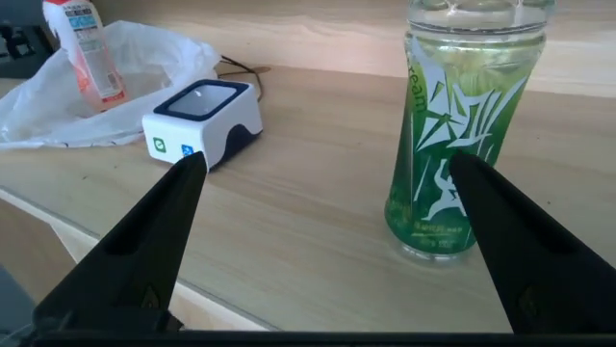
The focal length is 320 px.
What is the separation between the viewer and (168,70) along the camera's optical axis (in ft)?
1.98

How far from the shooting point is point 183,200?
0.325 ft

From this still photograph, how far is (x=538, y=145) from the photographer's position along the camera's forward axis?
36.8 centimetres

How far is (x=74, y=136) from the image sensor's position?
403 mm

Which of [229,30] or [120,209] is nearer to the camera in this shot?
[120,209]

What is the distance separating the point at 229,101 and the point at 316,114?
155 millimetres

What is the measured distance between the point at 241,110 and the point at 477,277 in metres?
0.29

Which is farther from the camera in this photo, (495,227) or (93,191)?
(93,191)

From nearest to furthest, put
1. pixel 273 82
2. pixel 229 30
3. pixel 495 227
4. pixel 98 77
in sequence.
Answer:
pixel 495 227 → pixel 98 77 → pixel 273 82 → pixel 229 30

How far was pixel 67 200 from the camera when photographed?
35.2 cm

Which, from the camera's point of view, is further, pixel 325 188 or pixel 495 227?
pixel 325 188

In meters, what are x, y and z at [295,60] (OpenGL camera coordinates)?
(-0.023, 0.244, -0.680)

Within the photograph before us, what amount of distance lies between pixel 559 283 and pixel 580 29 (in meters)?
0.52

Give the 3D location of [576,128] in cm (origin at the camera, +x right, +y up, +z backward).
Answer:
(33.7, 5.6, -39.0)

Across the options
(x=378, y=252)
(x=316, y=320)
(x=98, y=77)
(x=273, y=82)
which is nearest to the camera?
(x=316, y=320)

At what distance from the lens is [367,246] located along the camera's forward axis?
0.27m

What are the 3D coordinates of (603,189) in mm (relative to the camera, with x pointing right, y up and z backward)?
(288, -15, -302)

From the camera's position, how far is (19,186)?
38.2 centimetres

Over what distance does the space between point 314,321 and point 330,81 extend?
467mm

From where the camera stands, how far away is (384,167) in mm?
355

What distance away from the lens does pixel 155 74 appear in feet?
1.99

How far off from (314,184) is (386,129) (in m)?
0.15
